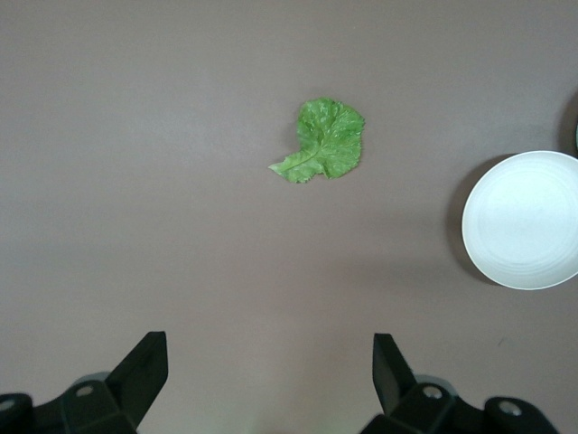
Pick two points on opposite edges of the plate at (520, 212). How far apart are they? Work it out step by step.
Actual size ~ 21.9 cm
Opposite edges: (519, 154), (519, 288)
Size in the image = 288 - 154 = 134 px
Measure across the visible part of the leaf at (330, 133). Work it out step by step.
Actual size ~ 14.2 cm
Opposite edges: (304, 182), (346, 105)
Size in the image = sqrt((346 - 304)**2 + (182 - 105)**2) = 88 px
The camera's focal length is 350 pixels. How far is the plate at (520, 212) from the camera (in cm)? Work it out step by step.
Depth = focal length * actual size / size in the image = 350 * 21.9 / 134 = 57.2 cm
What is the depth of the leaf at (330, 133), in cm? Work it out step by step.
Depth = focal length * actual size / size in the image = 350 * 14.2 / 88 = 56.5 cm
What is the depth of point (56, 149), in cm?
61.8
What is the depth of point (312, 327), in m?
0.636
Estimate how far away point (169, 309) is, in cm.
65.0
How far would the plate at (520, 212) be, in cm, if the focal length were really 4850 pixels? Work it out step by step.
Depth = focal length * actual size / size in the image = 4850 * 21.9 / 134 = 792.6 cm
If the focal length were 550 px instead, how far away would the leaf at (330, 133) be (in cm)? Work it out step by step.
Depth = focal length * actual size / size in the image = 550 * 14.2 / 88 = 88.8 cm
